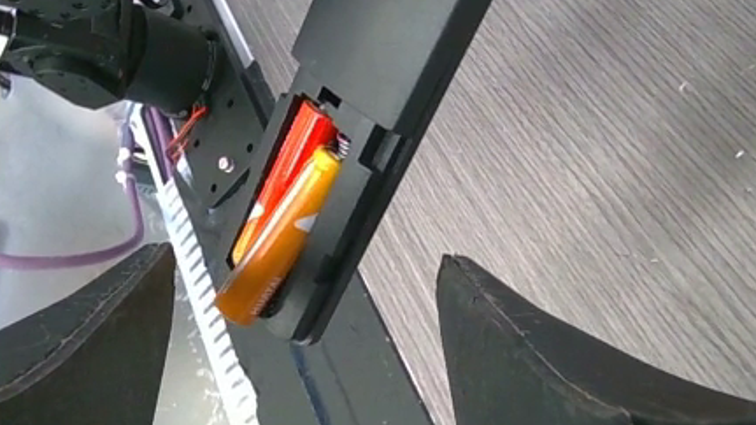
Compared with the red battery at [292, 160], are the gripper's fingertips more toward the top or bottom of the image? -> The gripper's fingertips are nearer the bottom of the image than the red battery at [292, 160].
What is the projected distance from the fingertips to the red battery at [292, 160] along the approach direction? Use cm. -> To be level with the red battery at [292, 160], the gripper must still advance 1.7 cm.
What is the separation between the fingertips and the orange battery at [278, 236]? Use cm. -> Measured from the fingertips, the orange battery at [278, 236] is 1.0 cm away.
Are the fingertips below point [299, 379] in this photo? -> No.
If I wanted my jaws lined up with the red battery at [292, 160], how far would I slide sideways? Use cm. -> The left/right displacement of the red battery at [292, 160] relative to the tool tip is 0.3 cm left.
